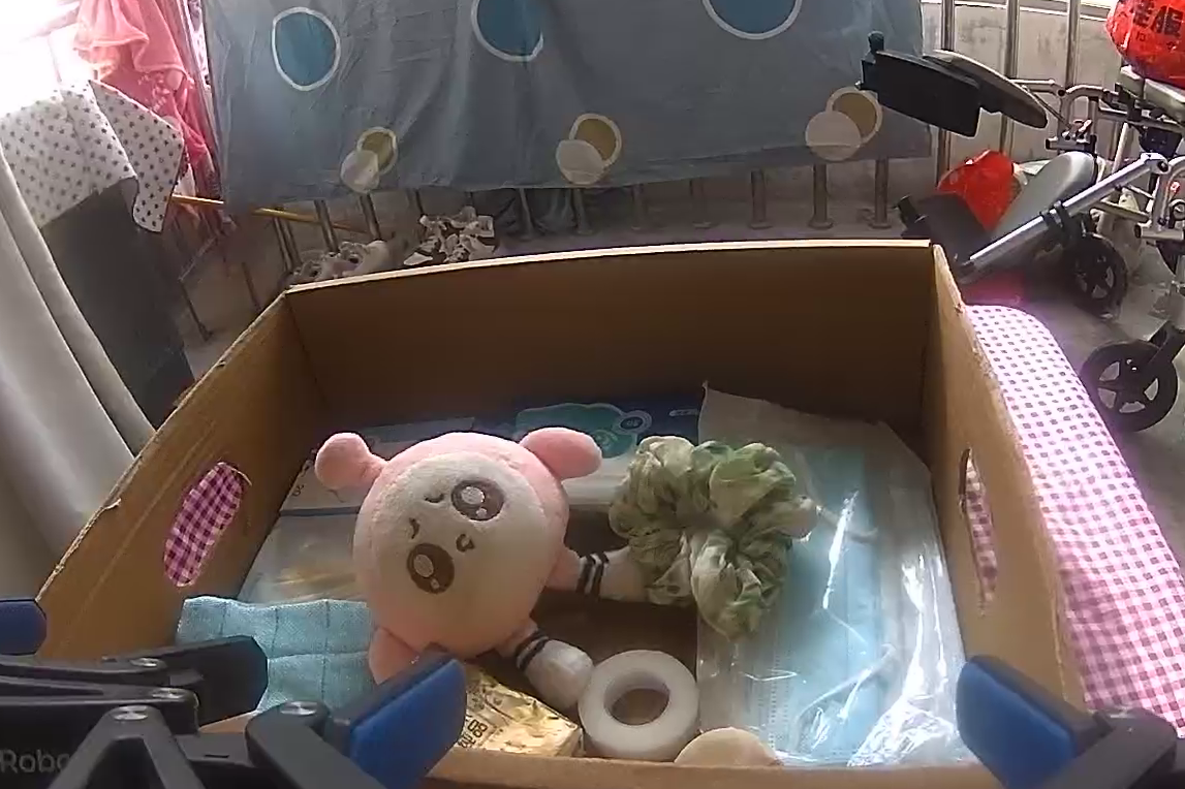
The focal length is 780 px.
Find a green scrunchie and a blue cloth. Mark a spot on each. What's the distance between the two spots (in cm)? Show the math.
Green scrunchie: at (711, 518), depth ≈ 33.4 cm
Blue cloth: at (533, 16), depth ≈ 148.9 cm
Difference in the image plane ≈ 113.7 cm
Depth difference = 148.9 − 33.4 = 115.5 cm
Distance = √(difference in the image plane² + depth difference²) = √(113.7² + 115.5²) = 162.1 cm
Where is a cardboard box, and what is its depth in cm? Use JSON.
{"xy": [827, 327], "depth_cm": 40.5}
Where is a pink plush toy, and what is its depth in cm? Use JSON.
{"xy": [459, 537], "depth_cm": 29.8}
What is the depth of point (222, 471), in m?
0.36
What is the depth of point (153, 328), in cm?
135.5
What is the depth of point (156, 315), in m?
1.36
